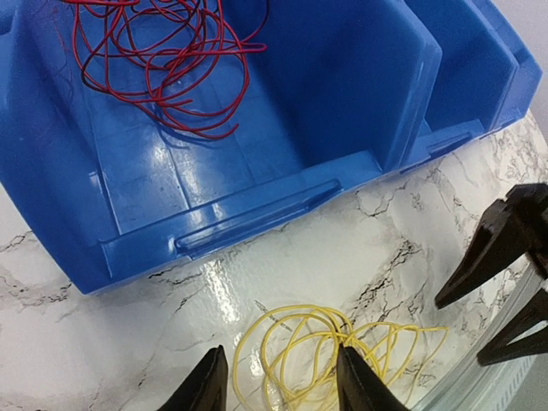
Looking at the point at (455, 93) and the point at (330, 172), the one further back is the point at (455, 93).
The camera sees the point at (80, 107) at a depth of 123 millimeters.
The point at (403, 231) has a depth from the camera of 208 millimeters.
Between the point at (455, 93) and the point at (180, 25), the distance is 242 millimeters.
